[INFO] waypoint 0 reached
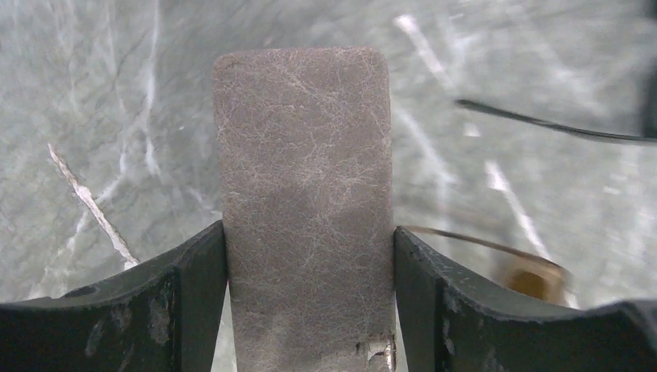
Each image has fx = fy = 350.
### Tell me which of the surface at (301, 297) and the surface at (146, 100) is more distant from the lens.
The surface at (146, 100).

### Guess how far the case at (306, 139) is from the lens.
About 125 millimetres.

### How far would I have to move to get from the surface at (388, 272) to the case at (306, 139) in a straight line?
About 58 millimetres.

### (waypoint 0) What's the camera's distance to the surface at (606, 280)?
About 251 millimetres.

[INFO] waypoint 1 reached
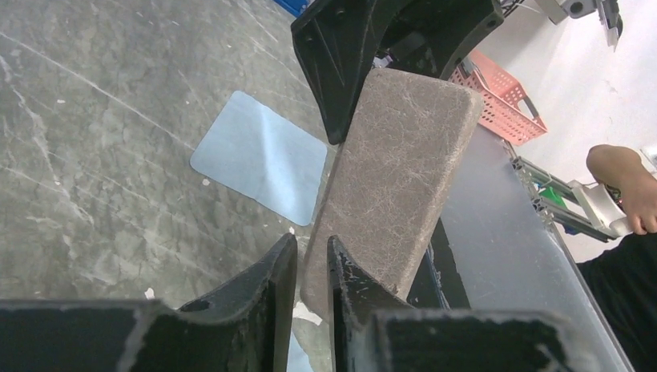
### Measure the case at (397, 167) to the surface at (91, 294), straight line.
About 211 millimetres.

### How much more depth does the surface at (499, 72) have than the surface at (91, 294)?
About 790 millimetres.

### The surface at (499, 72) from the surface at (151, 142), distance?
About 1011 millimetres.

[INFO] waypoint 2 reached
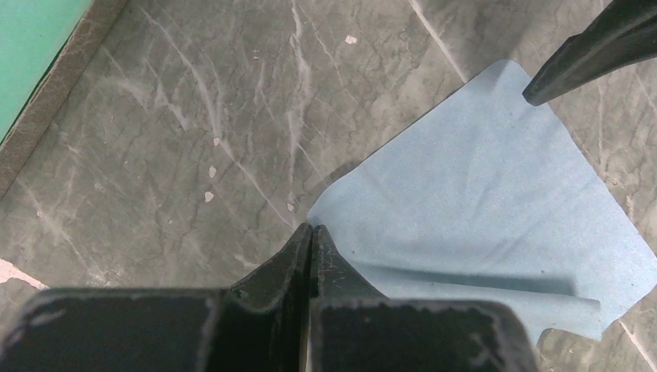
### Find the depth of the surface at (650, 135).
About 168 millimetres.

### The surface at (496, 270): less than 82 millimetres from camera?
No.

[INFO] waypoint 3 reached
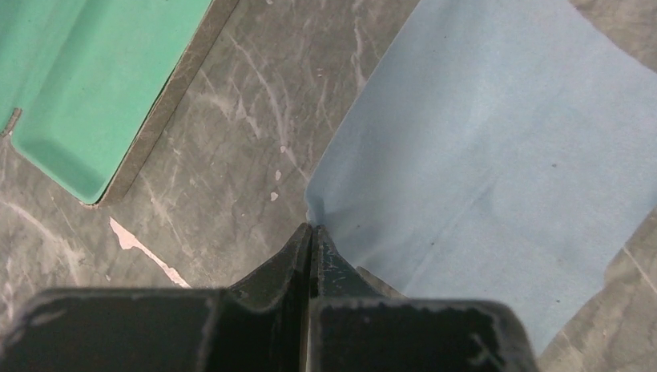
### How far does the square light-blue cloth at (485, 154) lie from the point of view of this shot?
About 154 millimetres.

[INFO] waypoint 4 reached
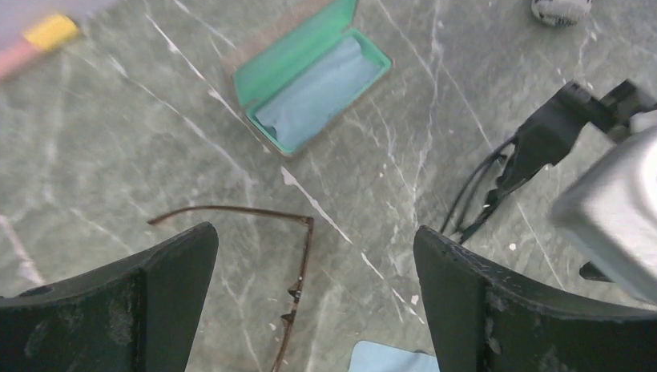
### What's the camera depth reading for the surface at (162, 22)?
About 383 millimetres.

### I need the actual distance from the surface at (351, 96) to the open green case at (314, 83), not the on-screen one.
About 41 millimetres.

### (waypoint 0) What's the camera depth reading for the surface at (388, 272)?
About 130 millimetres.

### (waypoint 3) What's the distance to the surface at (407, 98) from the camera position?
About 161 millimetres.

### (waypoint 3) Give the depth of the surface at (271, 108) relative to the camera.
About 175 millimetres.

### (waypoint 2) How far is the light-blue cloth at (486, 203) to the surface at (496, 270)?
About 32 millimetres.

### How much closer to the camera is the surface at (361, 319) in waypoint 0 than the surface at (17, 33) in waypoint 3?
41 millimetres.

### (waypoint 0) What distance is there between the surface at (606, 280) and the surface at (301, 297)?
About 248 millimetres.

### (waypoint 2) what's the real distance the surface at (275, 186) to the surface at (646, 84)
About 186 millimetres.

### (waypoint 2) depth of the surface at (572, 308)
About 161 millimetres.

